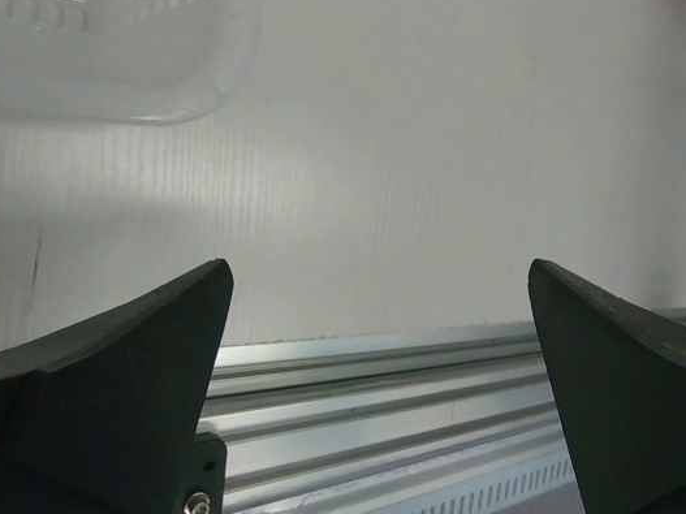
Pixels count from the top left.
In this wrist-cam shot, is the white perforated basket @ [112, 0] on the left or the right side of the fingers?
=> left
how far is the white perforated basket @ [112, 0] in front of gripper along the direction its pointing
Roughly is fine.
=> ~14 centimetres
